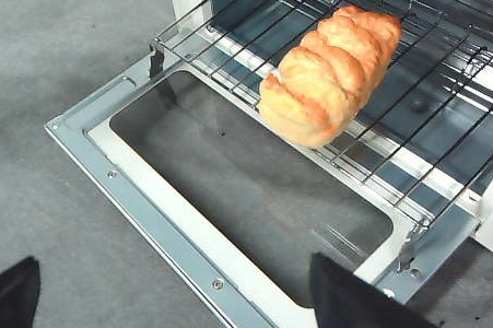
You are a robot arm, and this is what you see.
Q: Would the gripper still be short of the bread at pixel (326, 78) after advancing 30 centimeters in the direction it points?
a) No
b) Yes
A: a
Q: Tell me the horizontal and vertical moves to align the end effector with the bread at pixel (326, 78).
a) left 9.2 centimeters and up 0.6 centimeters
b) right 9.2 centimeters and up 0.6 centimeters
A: b
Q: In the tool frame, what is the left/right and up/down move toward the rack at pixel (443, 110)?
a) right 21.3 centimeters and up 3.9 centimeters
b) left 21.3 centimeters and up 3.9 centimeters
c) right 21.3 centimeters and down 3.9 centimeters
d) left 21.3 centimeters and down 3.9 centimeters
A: c
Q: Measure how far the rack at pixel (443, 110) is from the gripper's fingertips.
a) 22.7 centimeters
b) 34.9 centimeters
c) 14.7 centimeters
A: b
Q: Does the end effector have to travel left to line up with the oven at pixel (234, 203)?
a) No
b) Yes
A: a
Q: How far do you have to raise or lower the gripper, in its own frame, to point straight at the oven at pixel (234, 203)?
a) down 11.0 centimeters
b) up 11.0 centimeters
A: a
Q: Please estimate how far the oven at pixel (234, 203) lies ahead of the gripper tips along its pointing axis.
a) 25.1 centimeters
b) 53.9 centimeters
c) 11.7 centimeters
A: a
